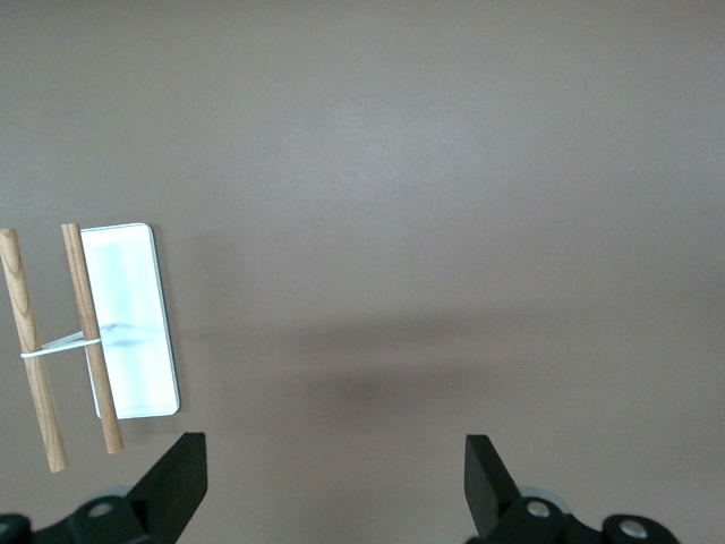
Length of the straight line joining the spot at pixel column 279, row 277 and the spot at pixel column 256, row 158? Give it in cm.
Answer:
About 14.1 centimetres
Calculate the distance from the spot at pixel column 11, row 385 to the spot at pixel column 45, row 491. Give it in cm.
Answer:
About 15.0 centimetres
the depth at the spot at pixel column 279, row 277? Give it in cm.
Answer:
About 52.6 centimetres
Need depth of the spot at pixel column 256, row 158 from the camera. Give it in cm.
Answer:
About 50.9 centimetres
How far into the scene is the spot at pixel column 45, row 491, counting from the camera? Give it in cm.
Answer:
About 58.3 centimetres
